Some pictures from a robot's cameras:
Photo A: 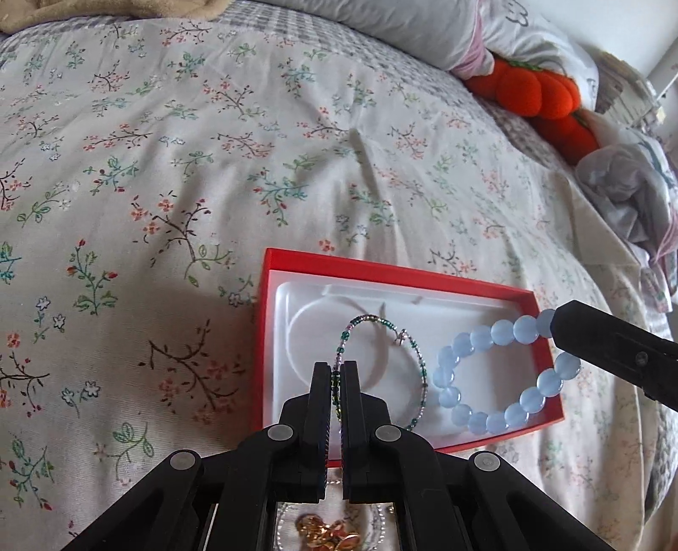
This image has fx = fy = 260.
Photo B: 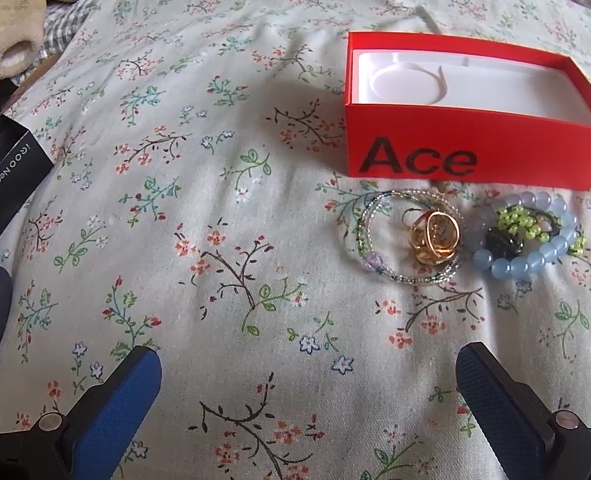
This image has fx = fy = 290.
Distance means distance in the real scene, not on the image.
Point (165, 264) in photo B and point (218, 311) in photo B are 4.4 cm apart.
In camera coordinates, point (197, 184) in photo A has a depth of 19.7 cm.
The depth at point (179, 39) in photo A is 24.5 cm.
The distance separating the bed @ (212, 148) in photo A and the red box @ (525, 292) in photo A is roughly 26.6 cm.
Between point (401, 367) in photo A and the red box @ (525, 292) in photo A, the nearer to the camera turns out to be point (401, 367) in photo A.
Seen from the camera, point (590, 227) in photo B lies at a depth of 16.7 cm.
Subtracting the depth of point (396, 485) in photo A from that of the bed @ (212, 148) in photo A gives 16.3 cm.
